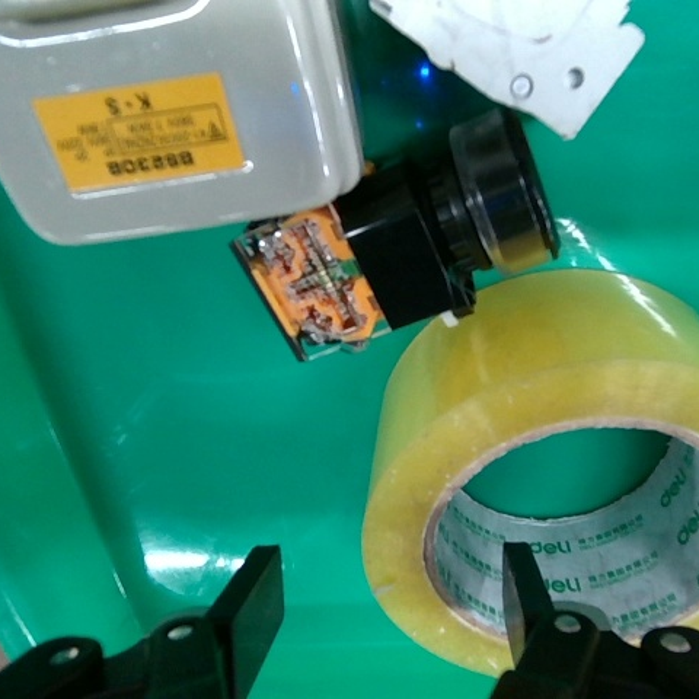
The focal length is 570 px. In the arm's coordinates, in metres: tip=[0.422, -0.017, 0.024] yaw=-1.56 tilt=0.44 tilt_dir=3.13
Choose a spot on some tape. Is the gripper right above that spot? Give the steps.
Tape: at (584, 350)
Going straight down, the gripper lands at: (392, 569)
Gap right in the picture: about 0.044 m
Gap up in the picture: about 0.079 m
Picture right, in the arm's axes = (cos(yaw), sin(yaw)) = (cos(-1.56), sin(-1.56)) = (0.011, -1.000)
Picture up, in the arm's axes = (-sin(yaw), cos(yaw)) = (1.000, 0.011)
Move = gap right * picture right + gap up * picture up = 0.044 * (0.011, -1.000) + 0.079 * (1.000, 0.011) = (0.079, -0.043) m
Goal = tip + move = (0.422, -0.017) + (0.079, -0.043) = (0.501, -0.060) m
Distance to move = sqrt(0.079^2 + (-0.043)^2) = 0.090 m
Lined up (within 0.02 m)? 0.090 >= 0.02, so no
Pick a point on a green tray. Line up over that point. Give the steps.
Green tray: at (133, 437)
Going straight down, the gripper lands at: (392, 569)
Gap right in the picture: about -0.083 m
Gap up in the picture: about 0.026 m
Picture right, in the arm's axes = (cos(yaw), sin(yaw)) = (cos(-1.56), sin(-1.56)) = (0.011, -1.000)
Picture up, in the arm's axes = (-sin(yaw), cos(yaw)) = (1.000, 0.011)
Move = gap right * picture right + gap up * picture up = -0.083 * (0.011, -1.000) + 0.026 * (1.000, 0.011) = (0.025, 0.083) m
Goal = tip + move = (0.422, -0.017) + (0.025, 0.083) = (0.447, 0.066) m
Distance to move = sqrt(0.025^2 + 0.083^2) = 0.087 m
Lined up already (within 0.02 m)? 0.087 >= 0.02, so no
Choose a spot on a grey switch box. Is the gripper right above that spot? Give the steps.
Grey switch box: at (149, 117)
Going straight down, the gripper lands at: (392, 569)
Gap right in the picture: about -0.030 m
Gap up in the picture: about 0.125 m
Picture right, in the arm's axes = (cos(yaw), sin(yaw)) = (cos(-1.56), sin(-1.56)) = (0.011, -1.000)
Picture up, in the arm's axes = (-sin(yaw), cos(yaw)) = (1.000, 0.011)
Move = gap right * picture right + gap up * picture up = -0.030 * (0.011, -1.000) + 0.125 * (1.000, 0.011) = (0.125, 0.031) m
Goal = tip + move = (0.422, -0.017) + (0.125, 0.031) = (0.547, 0.014) m
Distance to move = sqrt(0.125^2 + 0.031^2) = 0.129 m
Lined up (within 0.02 m)? 0.129 >= 0.02, so no
